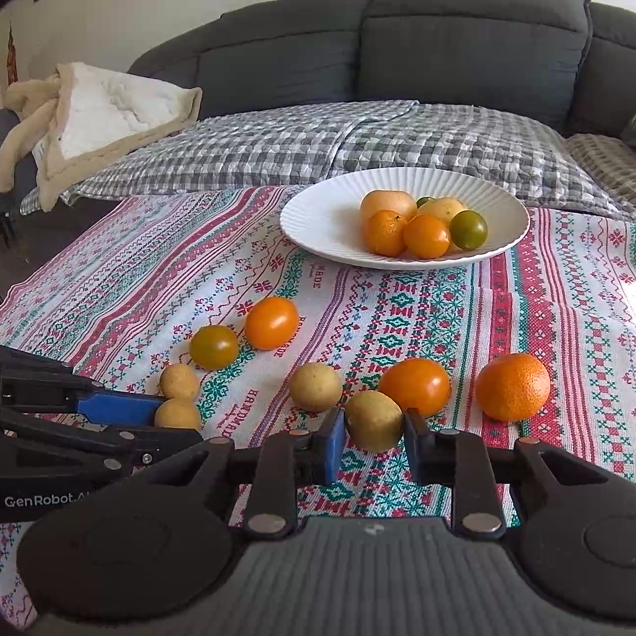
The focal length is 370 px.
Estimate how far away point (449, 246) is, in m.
0.263
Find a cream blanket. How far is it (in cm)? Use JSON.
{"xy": [111, 106], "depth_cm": 87.1}
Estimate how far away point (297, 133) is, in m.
0.466
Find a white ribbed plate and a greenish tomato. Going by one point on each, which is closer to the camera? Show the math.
White ribbed plate: at (320, 219), depth ≈ 31.5 cm
Greenish tomato: at (467, 226), depth ≈ 25.1 cm
Compare the depths: 25.1 < 31.5
Closer to the camera: greenish tomato
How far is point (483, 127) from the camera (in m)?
0.544
